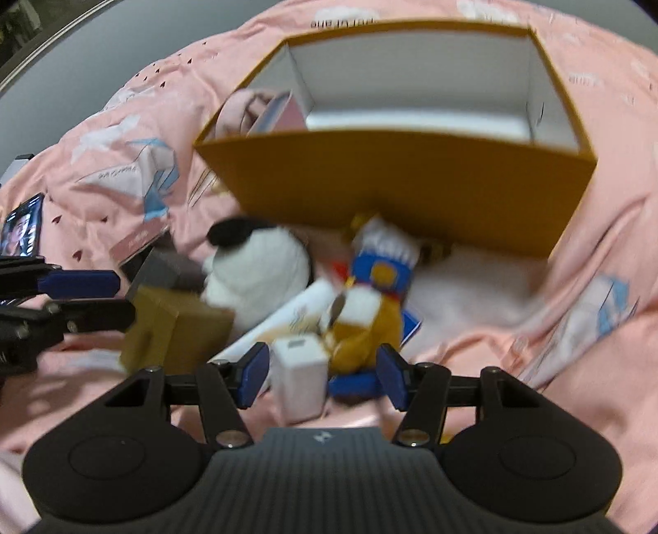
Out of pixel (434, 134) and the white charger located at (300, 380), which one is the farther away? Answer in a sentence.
The white charger located at (300, 380) is farther.
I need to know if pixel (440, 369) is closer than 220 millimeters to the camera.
yes
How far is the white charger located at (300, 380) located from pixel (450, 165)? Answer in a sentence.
I'd say 159 millimeters.
